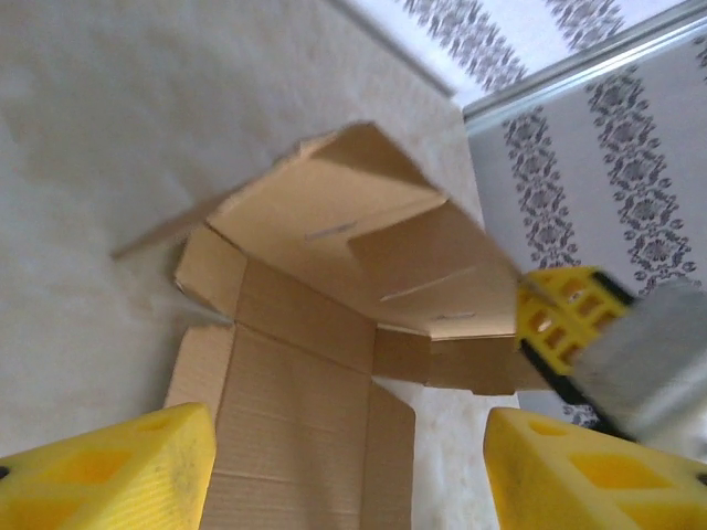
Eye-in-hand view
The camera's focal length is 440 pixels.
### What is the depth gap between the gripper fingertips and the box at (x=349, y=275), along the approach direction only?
20.0 cm more.

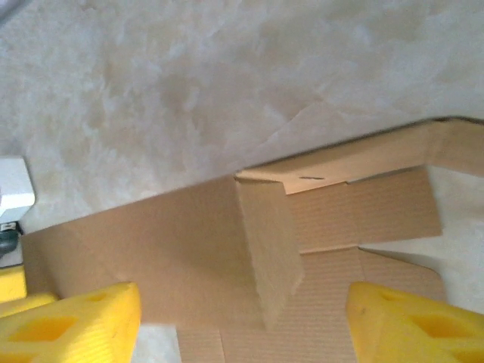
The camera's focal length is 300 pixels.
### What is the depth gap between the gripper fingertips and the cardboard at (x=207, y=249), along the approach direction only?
1.4 cm more.

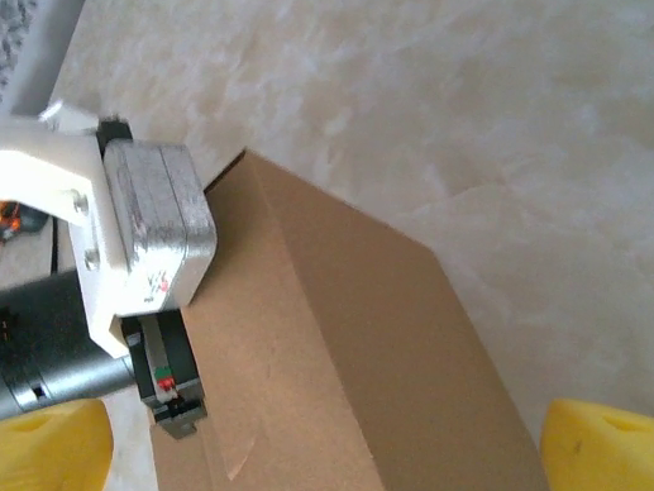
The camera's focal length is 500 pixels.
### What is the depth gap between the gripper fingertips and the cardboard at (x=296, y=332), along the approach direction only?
4.0 cm more.

